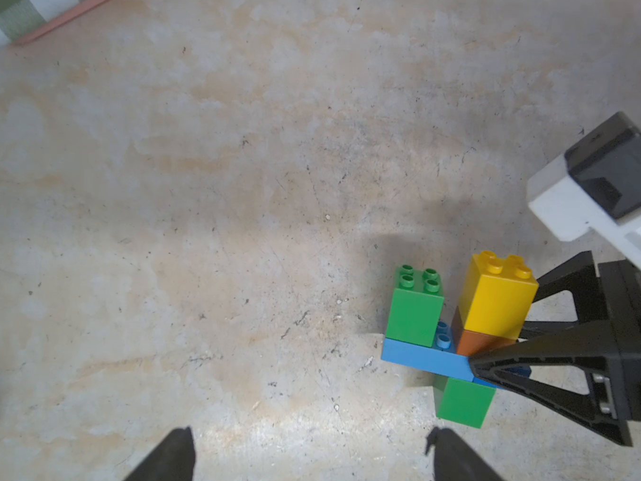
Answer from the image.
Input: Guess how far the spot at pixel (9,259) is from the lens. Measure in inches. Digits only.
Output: 7.9
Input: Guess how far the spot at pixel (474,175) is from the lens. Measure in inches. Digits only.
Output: 10.5
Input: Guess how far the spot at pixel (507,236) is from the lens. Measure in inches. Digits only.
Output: 10.7
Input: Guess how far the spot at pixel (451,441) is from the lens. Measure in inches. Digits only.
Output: 3.3
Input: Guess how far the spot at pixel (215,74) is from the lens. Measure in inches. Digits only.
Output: 9.1
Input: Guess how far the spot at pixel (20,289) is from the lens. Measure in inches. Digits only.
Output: 8.0
